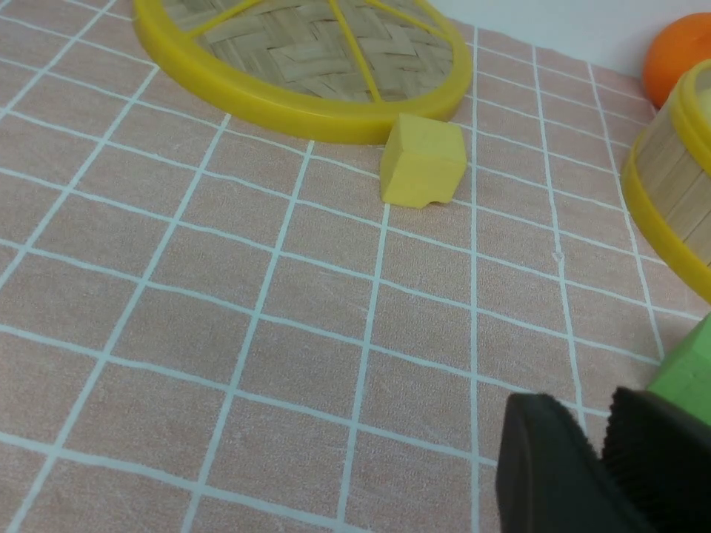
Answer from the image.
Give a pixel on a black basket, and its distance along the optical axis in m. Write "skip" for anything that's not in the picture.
skip
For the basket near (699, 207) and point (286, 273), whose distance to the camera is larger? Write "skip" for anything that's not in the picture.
That would be the basket near (699, 207).
